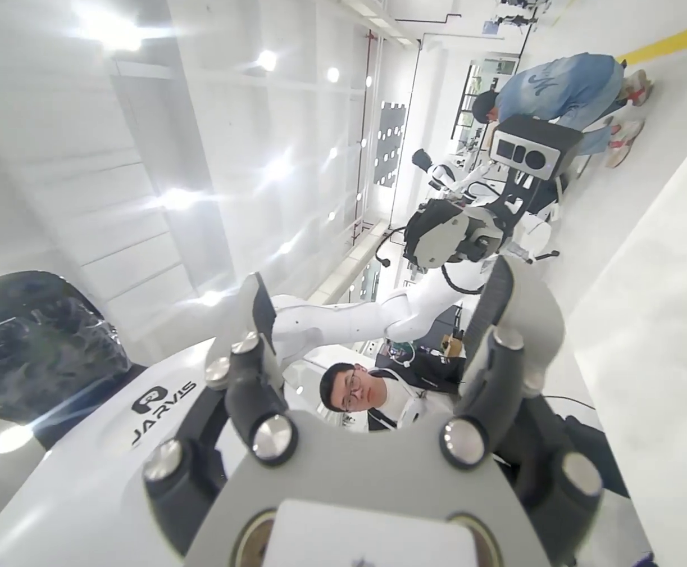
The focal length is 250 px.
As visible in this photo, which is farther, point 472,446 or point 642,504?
point 642,504

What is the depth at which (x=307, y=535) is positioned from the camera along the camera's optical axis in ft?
0.17

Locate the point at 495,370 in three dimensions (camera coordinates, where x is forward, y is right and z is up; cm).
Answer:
(6.7, 4.3, -2.4)

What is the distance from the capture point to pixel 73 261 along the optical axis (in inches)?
121.98

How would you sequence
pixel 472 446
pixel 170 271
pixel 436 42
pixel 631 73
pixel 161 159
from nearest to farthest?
1. pixel 472 446
2. pixel 631 73
3. pixel 161 159
4. pixel 170 271
5. pixel 436 42

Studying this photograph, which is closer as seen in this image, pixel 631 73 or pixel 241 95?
pixel 631 73

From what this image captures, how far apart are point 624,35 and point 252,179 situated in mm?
4496

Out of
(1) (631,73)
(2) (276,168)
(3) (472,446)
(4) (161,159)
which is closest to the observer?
(3) (472,446)

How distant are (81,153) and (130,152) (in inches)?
15.55

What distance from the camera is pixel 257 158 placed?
3.99 m

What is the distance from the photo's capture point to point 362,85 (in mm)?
5157

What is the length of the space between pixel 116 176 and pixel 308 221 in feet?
9.41

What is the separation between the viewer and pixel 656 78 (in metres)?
1.22

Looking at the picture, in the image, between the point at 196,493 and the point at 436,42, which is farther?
the point at 436,42

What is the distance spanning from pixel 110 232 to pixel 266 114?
2604mm

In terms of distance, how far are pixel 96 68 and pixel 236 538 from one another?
13.397 ft

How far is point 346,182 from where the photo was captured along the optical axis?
5.86 metres

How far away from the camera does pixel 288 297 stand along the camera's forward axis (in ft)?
1.86

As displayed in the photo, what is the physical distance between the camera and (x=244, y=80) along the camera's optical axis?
3.46m

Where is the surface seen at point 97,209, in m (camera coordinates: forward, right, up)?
(3.042, -2.687, 0.842)

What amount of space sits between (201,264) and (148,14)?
2899 mm

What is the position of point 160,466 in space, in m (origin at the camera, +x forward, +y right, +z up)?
(0.073, -0.045, -0.045)

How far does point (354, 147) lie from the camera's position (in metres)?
5.63
